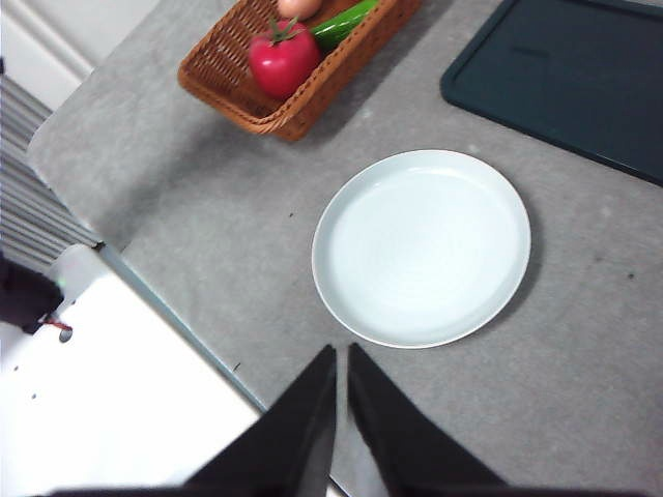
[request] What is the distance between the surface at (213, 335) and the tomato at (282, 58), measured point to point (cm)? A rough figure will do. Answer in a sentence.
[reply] The distance from the surface at (213, 335) to the tomato at (282, 58) is 28 cm.
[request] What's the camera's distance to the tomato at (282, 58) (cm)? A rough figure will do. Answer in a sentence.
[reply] The distance from the camera to the tomato at (282, 58) is 46 cm.
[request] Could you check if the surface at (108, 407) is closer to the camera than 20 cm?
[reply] No.
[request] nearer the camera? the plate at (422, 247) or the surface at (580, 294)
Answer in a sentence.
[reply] Depth-wise, of the plate at (422, 247) and the surface at (580, 294), the nearer is the surface at (580, 294).
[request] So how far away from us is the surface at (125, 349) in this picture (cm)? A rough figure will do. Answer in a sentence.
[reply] The range from the camera to the surface at (125, 349) is 48 cm.
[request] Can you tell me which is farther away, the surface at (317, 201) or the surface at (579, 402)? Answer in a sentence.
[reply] Between the surface at (579, 402) and the surface at (317, 201), the one that lies farther from the camera is the surface at (317, 201).
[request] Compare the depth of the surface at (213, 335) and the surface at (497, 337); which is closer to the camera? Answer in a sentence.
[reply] Of the surface at (497, 337) and the surface at (213, 335), the one nearer the lens is the surface at (497, 337).
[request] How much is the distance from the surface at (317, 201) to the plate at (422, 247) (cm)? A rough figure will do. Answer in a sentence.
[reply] A string stretched from the surface at (317, 201) to the plate at (422, 247) would measure 13 cm.
